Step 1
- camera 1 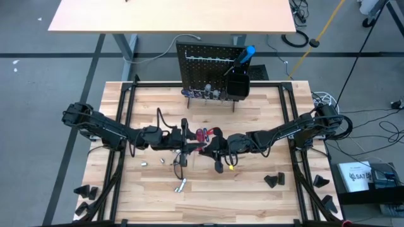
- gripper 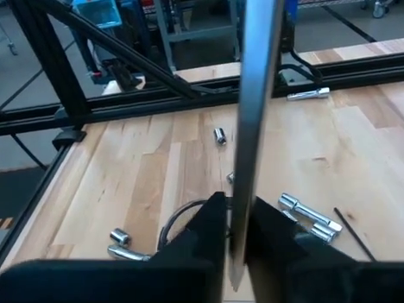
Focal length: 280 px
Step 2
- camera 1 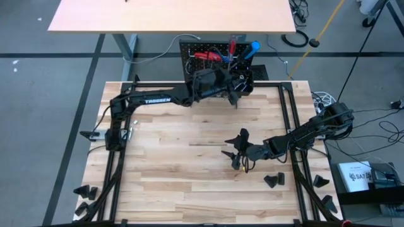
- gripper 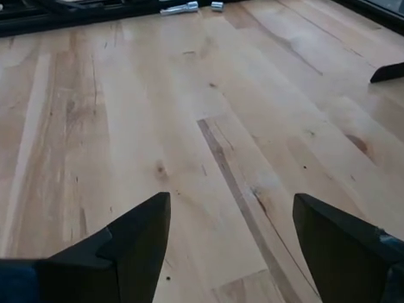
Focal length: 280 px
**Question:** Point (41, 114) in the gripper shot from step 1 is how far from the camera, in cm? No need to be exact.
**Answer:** Approx. 59 cm.

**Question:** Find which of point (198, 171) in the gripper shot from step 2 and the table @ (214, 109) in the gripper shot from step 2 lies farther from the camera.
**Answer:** The table @ (214, 109) in the gripper shot from step 2.

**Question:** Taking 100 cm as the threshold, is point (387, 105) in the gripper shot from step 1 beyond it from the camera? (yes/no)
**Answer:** No.

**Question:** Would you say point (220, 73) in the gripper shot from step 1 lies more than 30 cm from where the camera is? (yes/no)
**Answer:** Yes.

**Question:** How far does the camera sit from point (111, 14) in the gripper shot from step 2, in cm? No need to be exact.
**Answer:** Approx. 50 cm.

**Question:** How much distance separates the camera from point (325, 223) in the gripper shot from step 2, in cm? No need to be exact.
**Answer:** Approx. 8 cm.

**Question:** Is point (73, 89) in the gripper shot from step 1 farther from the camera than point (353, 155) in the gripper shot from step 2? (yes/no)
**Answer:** Yes.

